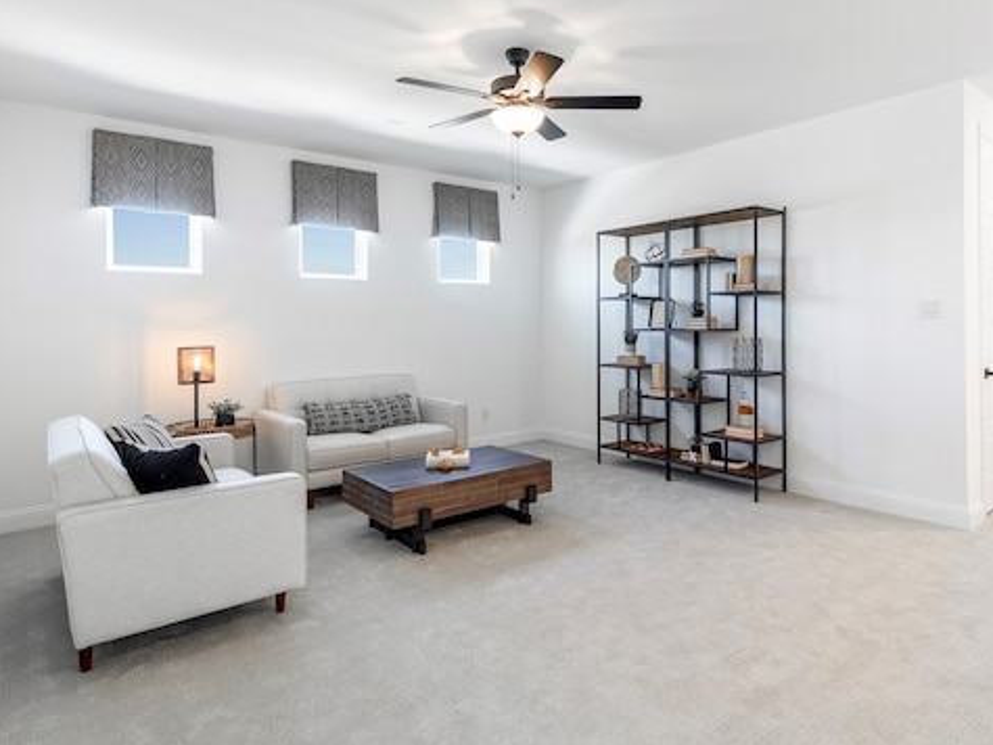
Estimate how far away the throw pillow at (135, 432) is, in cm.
354.8
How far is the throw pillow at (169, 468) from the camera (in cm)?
271.5
